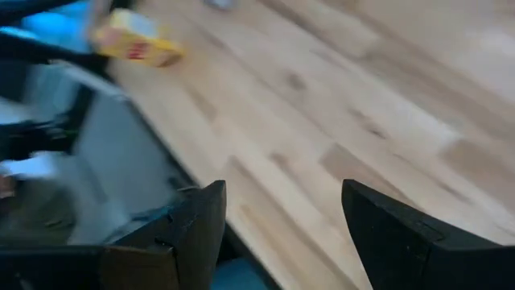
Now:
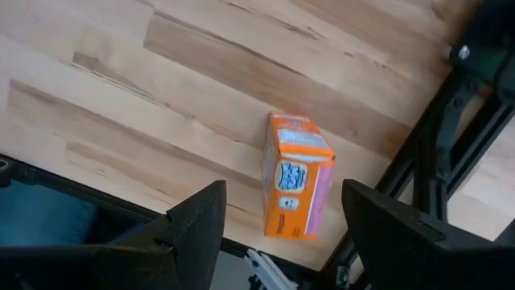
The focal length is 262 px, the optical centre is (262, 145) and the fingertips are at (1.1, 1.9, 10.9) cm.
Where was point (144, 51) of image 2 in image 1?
[316, 165]
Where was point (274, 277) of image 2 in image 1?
out of view
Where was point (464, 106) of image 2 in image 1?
out of view
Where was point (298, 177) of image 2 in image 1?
out of view
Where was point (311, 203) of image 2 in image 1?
out of view
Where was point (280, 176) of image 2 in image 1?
out of view
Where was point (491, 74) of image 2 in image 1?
out of view
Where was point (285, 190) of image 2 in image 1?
out of view
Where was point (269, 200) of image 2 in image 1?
out of view
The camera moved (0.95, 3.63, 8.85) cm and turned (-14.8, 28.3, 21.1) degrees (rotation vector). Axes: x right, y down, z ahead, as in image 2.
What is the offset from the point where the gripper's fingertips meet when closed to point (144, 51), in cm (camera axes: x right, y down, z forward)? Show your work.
Same point in image 1: (316, 165)
Lens distortion: small
Without the rotation = (316, 165) rotated by (14.8, -28.3, -21.1) degrees = (176, 100)
Shift in y = 100 − 51 = 49 px
Pixels from centre = 100 − 145 = -45 px
Depth = (focal length × move down − pixels from centre × move ahead) ÷ shift = (262 × 3.63 − (-45) × 8.85) ÷ 49 = (951.06 − (-398.25)) ÷ 49 = 1349.31 ÷ 49 = 27.5 cm
Right of the camera = (x − centre x) × depth ÷ focal length = (144 − 262) × 27.5 ÷ 262 = -12.4 cm
Down from the camera = (y − centre y) × depth ÷ focal length = (51 − 145) × 27.5 ÷ 262 = -9.9 cm
From the fingertips = (right, down, depth) − fingertips = (-12.4, -9.9, 27.5) − (1.1, 1.9, 10.9) = (-13.5, -11.8, 16.6) cm
Would closing now pinch that exact spot? no
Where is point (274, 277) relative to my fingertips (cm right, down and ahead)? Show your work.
Same point in image 1: out of view, so can't triangulate
Depth by eye ≈ 32.4 cm
Right of the camera ≈ 1.6 cm
Down from the camera ≈ 16.5 cm
From the fingertips = (right, down, depth) − fingertips = (1.6, 16.5, 32.4) − (1.1, 1.9, 10.9) = (0.5, 14.6, 21.5) cm
Would closing now pinch that exact spot? no
